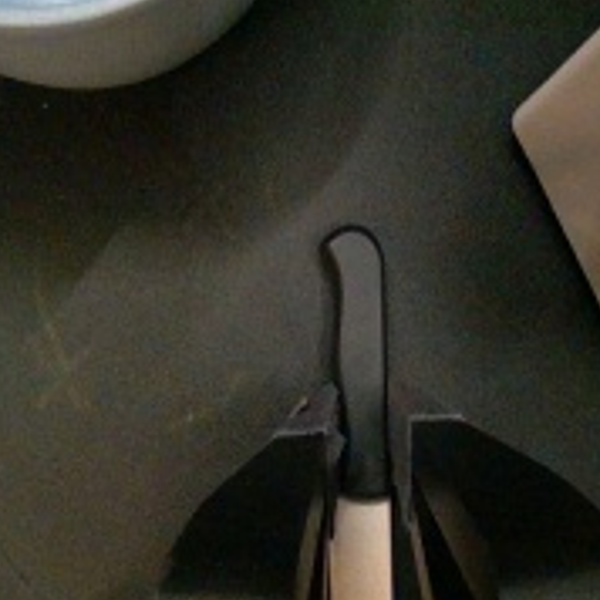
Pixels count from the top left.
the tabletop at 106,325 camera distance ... 142 mm
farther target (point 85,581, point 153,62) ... point 85,581
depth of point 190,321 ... 143 mm
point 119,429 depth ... 140 mm
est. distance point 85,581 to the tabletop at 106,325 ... 50 mm
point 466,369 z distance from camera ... 143 mm
